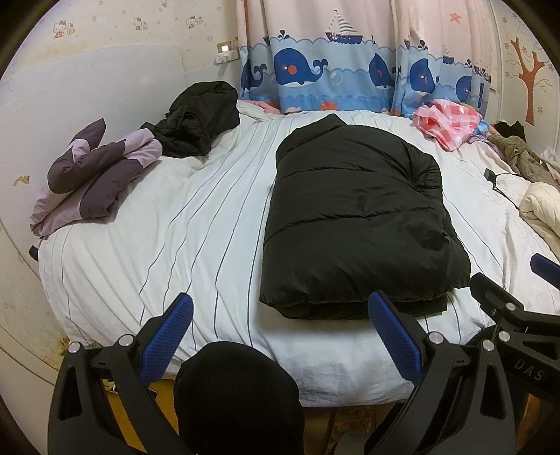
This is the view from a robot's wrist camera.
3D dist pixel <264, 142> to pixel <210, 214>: 47.8 cm
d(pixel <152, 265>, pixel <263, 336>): 23.8 cm
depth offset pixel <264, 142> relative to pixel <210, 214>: 34.6 cm
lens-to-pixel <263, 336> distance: 24.1 cm
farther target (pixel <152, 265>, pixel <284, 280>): pixel <152, 265>
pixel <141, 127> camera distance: 60.4 cm
